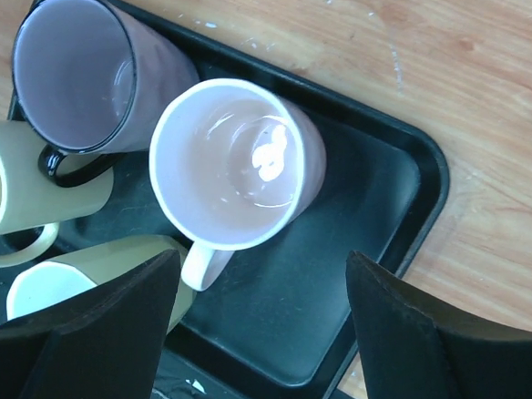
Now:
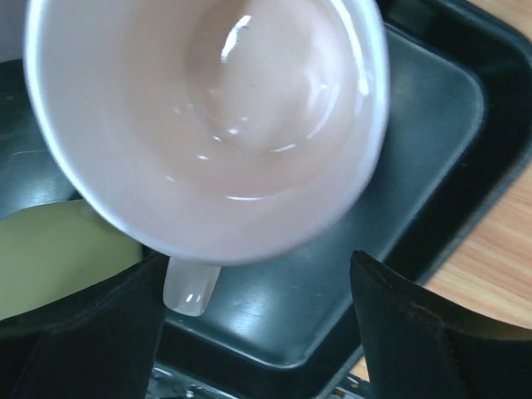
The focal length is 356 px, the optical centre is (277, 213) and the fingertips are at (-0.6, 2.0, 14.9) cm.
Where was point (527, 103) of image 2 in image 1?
[435, 168]
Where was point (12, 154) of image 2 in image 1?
[121, 210]
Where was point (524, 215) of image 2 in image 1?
[464, 251]
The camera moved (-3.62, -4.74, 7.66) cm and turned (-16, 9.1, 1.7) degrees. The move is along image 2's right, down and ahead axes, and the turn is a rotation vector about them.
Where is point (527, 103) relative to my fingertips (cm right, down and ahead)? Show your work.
Same point in image 1: (435, 168)
Lens distortion: small
With the camera's turn undone = (435, 168) rotated by (16, -9.1, -1.7) degrees = (377, 62)
Shift in x = 377 - 527 = -150 px
Pixels from centre = 377 - 277 = 100 px
Depth = (focal length × move right - pixels from centre × move ahead) / shift = (356 × (-3.62) - 100 × 7.66) / (-150) = (-1288.72 - 766) / (-150) = -2054.72 / (-150) = 13.7 cm
Right of the camera ≈ 9.8 cm
Down from the camera ≈ -4.3 cm
Offset = (right, down, depth) - fingertips = (9.8, -4.3, 13.7) - (-0.6, 2.0, 14.9) = (10.4, -6.3, -1.2) cm
If I closed now, would that point be between the fingertips? no
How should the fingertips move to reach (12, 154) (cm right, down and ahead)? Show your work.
Same point in image 1: (121, 210)
Lens distortion: small
With the camera's turn undone = (121, 210) rotated by (16, -9.1, -1.7) degrees = (37, 109)
Shift in y = 109 - 154 = -45 px
Pixels from centre = 109 - 213 = -104 px
Depth = (focal length × move down - pixels from centre × move ahead) / shift = (356 × (-4.74) - (-104) × 7.66) / (-45) = (-1687.44 - (-796.64)) / (-45) = -890.8 / (-45) = 19.8 cm
Right of the camera ≈ -15.0 cm
Down from the camera ≈ -3.4 cm
Offset = (right, down, depth) - fingertips = (-15.0, -3.4, 19.8) - (-0.6, 2.0, 14.9) = (-14.4, -5.4, 4.9) cm
If I closed now, would that point be between the fingertips? no
